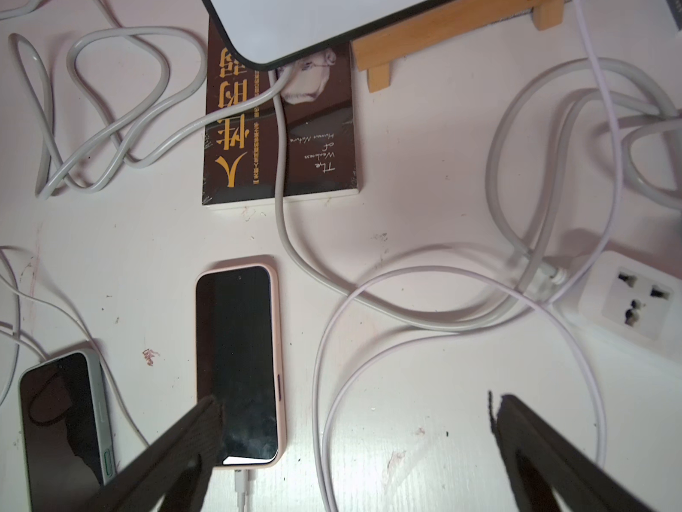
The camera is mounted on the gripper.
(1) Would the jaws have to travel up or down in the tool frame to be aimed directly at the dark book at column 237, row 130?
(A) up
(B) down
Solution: A
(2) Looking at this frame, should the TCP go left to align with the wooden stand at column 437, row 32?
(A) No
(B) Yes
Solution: A
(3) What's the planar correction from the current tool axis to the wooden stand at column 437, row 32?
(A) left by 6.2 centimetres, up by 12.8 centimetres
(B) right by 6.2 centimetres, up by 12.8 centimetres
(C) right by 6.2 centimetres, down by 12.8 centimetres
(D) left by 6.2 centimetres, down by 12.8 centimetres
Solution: B
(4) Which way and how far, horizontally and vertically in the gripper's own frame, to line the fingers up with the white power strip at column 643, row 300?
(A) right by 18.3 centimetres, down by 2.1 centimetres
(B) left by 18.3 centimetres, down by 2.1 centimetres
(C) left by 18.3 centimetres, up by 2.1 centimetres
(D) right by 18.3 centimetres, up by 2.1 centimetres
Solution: A
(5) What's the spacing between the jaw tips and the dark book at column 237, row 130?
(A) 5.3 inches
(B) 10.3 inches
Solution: B
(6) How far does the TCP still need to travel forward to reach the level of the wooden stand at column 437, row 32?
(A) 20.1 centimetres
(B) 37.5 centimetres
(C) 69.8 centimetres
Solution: A
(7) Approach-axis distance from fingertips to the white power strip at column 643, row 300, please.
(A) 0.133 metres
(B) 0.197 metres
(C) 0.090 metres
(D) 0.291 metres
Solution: C
